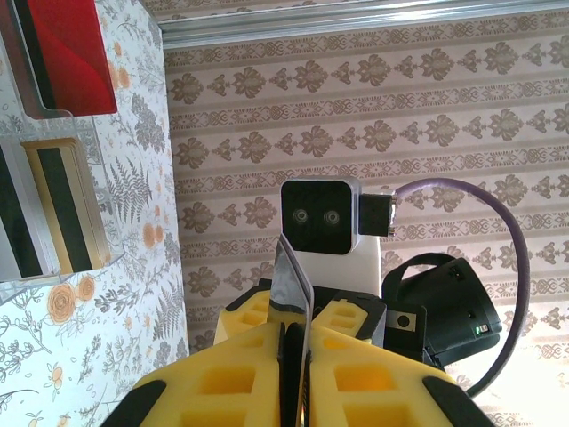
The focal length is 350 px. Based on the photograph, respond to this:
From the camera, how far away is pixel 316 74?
74.2 cm

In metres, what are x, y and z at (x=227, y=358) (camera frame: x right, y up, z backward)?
(-0.012, -0.030, -0.071)

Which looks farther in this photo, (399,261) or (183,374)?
(399,261)

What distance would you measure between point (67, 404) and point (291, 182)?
329 millimetres

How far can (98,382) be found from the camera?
38.6 centimetres

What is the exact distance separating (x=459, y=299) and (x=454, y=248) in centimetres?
56.1

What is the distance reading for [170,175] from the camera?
0.67 metres

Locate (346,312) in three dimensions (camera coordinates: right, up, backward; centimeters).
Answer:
(2.7, -4.5, -15.7)

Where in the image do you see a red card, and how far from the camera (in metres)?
(62,53), 0.226 metres

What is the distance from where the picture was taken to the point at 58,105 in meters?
0.23

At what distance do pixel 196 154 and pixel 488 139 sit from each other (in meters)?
0.62

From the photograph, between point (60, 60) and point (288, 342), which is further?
point (60, 60)

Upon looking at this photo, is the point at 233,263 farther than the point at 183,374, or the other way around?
the point at 233,263

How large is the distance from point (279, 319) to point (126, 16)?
1.989 ft

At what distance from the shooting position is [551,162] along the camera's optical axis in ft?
2.38

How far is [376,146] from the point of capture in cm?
73.7

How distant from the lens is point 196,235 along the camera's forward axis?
0.75m

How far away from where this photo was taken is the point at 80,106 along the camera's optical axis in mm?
236

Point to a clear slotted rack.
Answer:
(93,124)
